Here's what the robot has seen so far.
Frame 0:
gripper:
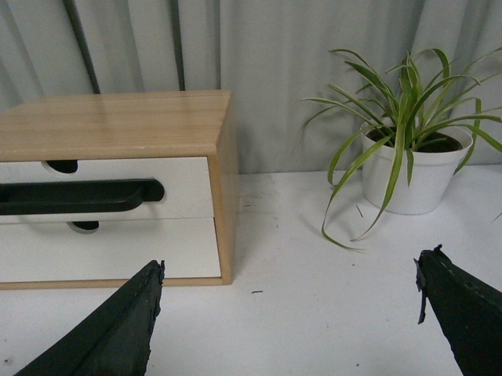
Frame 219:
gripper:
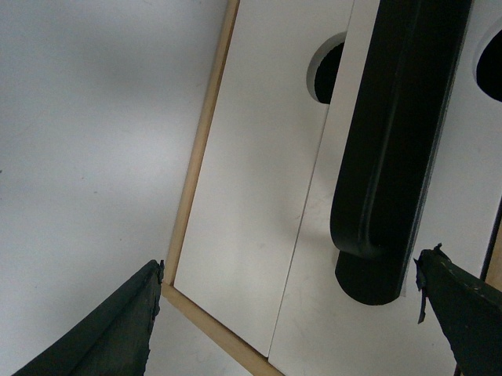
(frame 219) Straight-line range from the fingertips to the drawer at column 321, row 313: 5 cm.
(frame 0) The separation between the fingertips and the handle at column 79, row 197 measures 28 cm.
